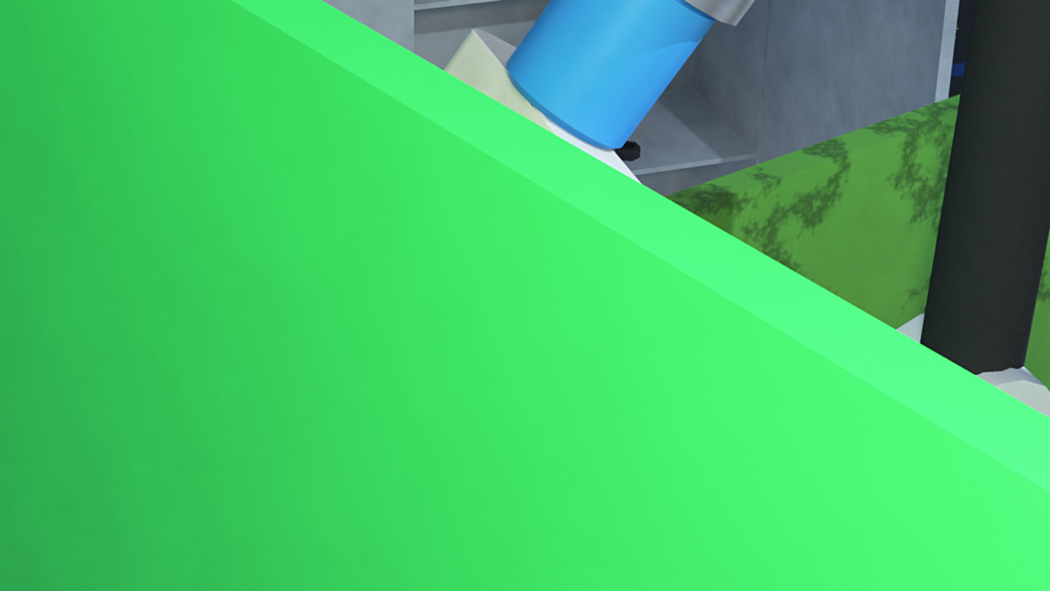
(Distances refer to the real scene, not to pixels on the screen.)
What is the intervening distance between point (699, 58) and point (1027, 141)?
5.999ft

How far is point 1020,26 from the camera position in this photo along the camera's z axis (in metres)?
1.141

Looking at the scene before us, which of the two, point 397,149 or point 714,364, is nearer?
point 714,364

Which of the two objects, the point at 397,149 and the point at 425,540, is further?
the point at 425,540

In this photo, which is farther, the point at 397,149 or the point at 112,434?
the point at 112,434

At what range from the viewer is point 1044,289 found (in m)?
1.503

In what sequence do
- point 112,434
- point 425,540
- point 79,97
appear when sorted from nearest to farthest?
1. point 425,540
2. point 79,97
3. point 112,434

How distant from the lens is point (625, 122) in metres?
0.882

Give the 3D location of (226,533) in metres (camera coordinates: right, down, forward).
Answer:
(-0.094, 0.075, 0.763)

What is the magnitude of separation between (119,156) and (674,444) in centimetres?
26.3

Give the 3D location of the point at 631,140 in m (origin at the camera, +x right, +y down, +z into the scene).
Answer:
(0.127, -0.185, 2.880)

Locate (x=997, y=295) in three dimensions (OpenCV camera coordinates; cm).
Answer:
(23.6, 0.0, 120.7)

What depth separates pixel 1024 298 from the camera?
1.215m

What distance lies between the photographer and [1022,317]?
4.005 feet

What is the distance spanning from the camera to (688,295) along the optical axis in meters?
0.531

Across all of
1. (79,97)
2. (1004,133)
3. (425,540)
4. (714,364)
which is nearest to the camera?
(714,364)

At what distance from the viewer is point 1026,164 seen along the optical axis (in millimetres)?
1173

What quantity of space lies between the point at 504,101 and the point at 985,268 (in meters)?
0.393

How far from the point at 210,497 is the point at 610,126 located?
214mm

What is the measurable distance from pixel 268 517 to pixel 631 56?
23.2 centimetres

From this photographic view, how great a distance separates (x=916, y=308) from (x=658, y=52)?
59.7 centimetres

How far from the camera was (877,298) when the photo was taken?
4.595ft

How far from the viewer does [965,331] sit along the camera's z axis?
122.0cm
